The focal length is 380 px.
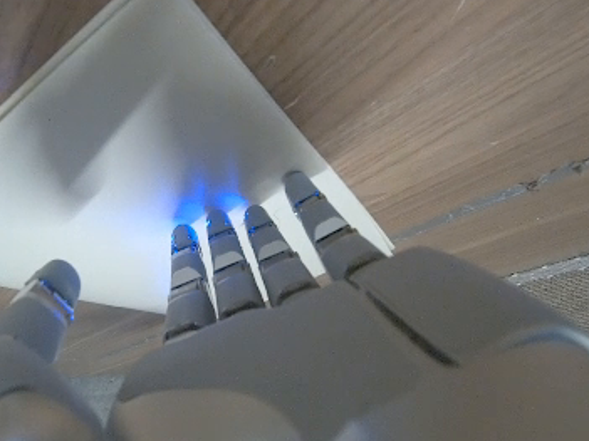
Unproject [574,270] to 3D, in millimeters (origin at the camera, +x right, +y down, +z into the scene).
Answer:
(301, 51, 491)

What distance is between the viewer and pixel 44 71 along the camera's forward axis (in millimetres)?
108

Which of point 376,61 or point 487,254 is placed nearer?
point 376,61

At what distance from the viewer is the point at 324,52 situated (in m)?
0.14

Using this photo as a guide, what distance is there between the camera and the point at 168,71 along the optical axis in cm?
11.5

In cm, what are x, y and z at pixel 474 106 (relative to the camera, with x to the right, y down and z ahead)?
(7.6, -4.6, 18.4)

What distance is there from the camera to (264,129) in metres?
0.15

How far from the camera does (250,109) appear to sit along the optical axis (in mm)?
140

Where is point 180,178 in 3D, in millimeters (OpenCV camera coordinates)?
(-52, -17, 163)

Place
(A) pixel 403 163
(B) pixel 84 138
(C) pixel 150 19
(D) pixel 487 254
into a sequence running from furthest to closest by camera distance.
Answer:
(D) pixel 487 254 > (A) pixel 403 163 > (B) pixel 84 138 > (C) pixel 150 19

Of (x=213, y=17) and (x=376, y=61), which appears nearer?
(x=213, y=17)

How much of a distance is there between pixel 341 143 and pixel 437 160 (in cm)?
6.4

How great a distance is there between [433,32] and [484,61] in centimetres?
3.1

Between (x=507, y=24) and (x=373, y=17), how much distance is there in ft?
0.16

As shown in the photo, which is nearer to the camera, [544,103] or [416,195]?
[544,103]

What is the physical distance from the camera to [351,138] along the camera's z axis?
0.607 feet

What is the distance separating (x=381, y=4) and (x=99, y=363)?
0.74m

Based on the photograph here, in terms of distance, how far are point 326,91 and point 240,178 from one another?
0.168 feet

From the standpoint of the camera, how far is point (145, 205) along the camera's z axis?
17.4cm

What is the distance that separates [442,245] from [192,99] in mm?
292

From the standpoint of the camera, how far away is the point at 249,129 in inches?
5.84

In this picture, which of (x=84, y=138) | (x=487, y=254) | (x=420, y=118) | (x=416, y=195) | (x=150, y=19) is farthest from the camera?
(x=487, y=254)

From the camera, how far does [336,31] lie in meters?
0.13
